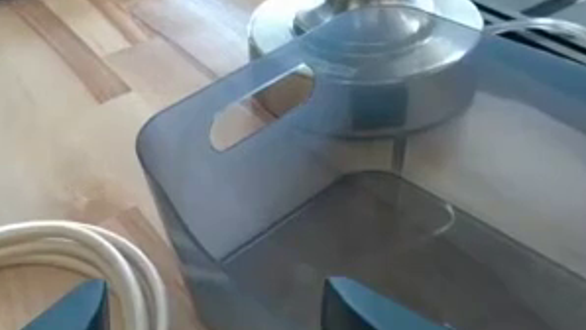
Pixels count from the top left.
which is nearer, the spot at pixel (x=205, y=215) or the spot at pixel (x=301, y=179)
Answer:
the spot at pixel (x=205, y=215)
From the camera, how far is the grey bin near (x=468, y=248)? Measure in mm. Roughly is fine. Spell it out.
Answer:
two hundred ninety-two millimetres
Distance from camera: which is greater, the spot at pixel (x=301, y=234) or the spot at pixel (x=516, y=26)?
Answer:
the spot at pixel (x=516, y=26)
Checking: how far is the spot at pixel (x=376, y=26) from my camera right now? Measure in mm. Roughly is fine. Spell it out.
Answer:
three hundred forty millimetres
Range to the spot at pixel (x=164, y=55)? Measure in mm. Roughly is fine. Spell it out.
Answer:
four hundred twenty-eight millimetres
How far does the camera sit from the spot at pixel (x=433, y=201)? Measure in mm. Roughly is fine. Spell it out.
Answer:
three hundred fourteen millimetres
